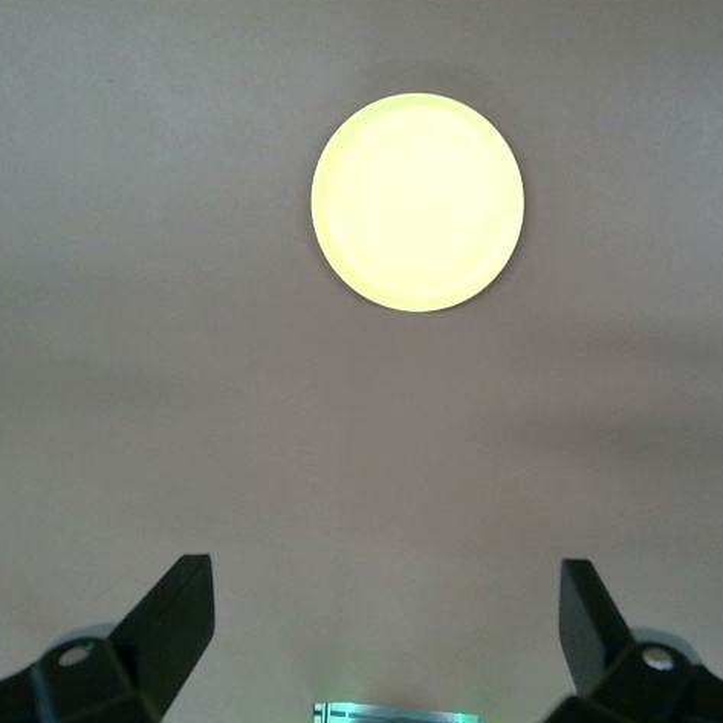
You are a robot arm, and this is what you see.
[INFO] the yellow plate measured width (millimetres): 184
[INFO] distance from camera to the yellow plate (millimetres): 518
